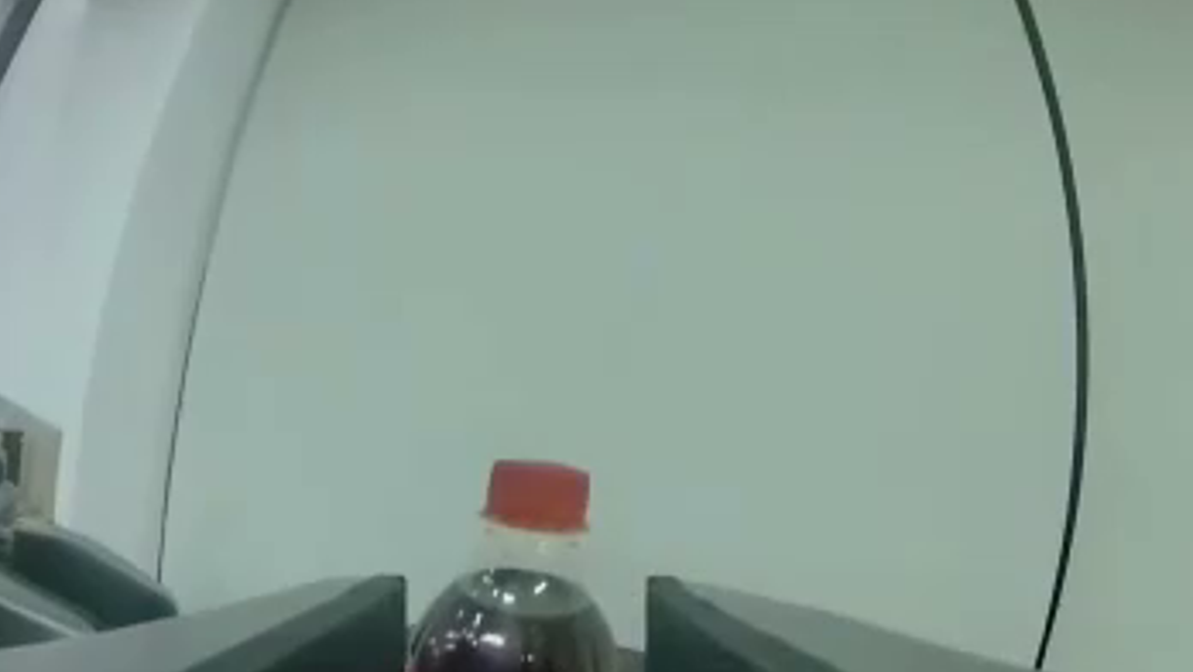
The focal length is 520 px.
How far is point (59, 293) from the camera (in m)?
1.06
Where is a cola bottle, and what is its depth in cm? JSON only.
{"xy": [509, 660], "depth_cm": 11.6}
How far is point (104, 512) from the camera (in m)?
0.94
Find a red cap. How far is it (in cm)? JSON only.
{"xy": [533, 495], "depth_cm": 13.6}
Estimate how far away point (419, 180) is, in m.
0.95
